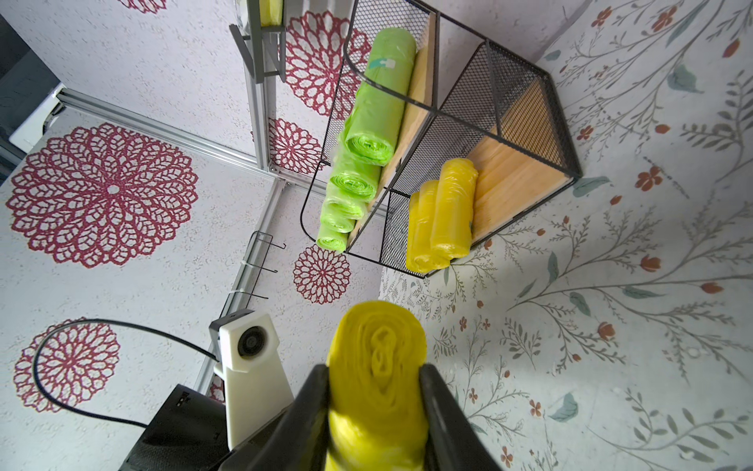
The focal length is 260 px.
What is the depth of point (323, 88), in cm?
54.6
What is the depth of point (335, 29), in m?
0.438
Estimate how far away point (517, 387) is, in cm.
25.4
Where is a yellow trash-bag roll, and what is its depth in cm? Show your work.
Location: (377, 350)
Endpoints: (329, 385), (420, 387)
Span in the image = √((420 − 329)² + (387 − 385)²) = 91 px
Real span ≈ 2.8 cm
Distance = focal length × real span / span in the image = 260 × 2.8 / 91 = 8.0 cm
